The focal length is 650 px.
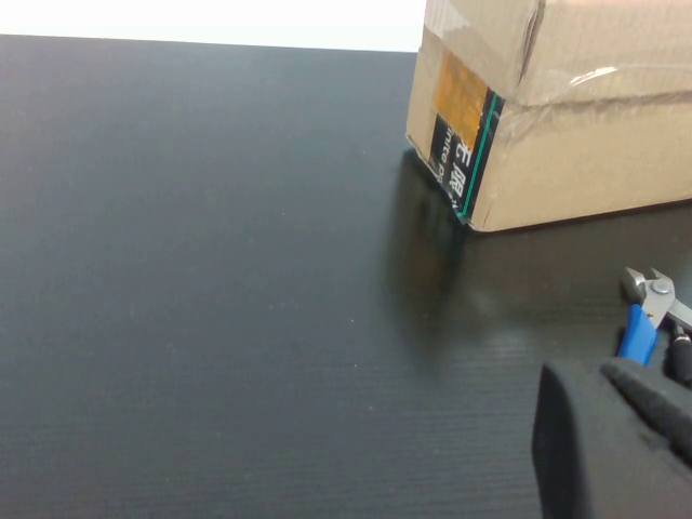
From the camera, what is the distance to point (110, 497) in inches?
9.85

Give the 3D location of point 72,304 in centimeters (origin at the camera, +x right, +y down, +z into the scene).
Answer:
(-13.3, 1.8, 32.6)

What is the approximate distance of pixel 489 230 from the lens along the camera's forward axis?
0.38 meters

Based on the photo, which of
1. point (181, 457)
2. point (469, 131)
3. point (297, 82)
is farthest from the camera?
point (297, 82)

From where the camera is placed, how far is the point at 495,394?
0.29 meters

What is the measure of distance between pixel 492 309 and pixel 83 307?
20.5 centimetres

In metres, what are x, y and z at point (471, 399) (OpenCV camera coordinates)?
(0.058, 0.058, 0.291)

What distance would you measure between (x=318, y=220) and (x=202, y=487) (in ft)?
0.59

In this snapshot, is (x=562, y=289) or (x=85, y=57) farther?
(x=85, y=57)

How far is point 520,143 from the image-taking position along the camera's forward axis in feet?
1.11

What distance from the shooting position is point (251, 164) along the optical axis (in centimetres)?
43.2

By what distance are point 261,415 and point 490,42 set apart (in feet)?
0.68

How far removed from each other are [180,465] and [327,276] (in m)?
0.13

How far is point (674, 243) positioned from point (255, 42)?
397 millimetres

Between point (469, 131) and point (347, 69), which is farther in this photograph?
point (347, 69)

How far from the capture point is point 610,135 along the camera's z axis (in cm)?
34.9

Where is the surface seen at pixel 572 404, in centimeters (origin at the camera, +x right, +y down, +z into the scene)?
(3.3, 1.9, 9.3)

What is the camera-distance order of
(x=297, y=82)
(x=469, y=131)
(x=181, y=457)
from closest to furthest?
(x=181, y=457) < (x=469, y=131) < (x=297, y=82)

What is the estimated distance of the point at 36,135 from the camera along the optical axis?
0.45 m

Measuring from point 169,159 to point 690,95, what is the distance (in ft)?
1.02

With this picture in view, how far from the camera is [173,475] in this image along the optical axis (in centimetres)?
25.8

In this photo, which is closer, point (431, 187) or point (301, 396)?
point (301, 396)

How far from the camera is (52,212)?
38.3 centimetres
